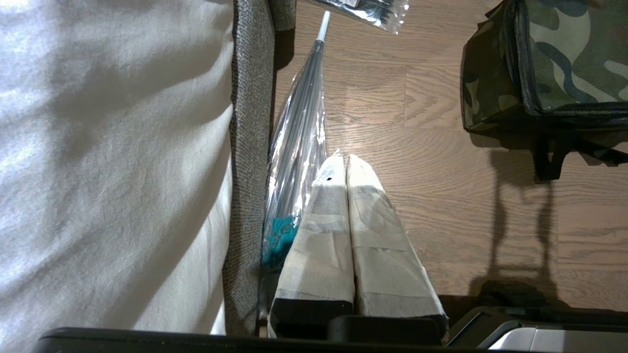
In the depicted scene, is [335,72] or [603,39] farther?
[335,72]

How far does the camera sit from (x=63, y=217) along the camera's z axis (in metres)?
0.120

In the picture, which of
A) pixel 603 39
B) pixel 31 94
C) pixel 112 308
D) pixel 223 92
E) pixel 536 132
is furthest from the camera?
pixel 536 132

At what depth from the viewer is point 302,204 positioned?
1.822 feet

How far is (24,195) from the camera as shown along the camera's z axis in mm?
108

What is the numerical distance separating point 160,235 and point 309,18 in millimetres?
620

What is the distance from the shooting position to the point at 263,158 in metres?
0.484

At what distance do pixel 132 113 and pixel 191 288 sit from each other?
121 mm

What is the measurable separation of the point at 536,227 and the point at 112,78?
730 mm

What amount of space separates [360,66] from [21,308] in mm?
643

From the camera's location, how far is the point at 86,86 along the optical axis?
0.124m

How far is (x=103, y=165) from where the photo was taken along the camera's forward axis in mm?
137

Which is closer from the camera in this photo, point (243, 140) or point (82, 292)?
point (82, 292)

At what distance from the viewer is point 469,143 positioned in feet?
2.096

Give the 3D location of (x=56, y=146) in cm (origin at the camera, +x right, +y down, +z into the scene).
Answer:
(-9.2, -1.2, 11.2)

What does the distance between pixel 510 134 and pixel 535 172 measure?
10.5 cm

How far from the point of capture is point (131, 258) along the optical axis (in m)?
0.159

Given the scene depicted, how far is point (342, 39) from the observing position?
2.169 ft

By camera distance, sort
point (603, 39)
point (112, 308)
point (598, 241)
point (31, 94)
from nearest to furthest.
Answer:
point (31, 94) < point (112, 308) < point (603, 39) < point (598, 241)

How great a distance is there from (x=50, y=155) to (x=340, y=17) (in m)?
0.663

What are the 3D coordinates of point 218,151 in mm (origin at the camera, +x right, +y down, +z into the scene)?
(-77, -24, 255)

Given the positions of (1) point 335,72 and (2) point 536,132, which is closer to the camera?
(2) point 536,132

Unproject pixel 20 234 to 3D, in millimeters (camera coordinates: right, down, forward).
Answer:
(-105, 19, 112)
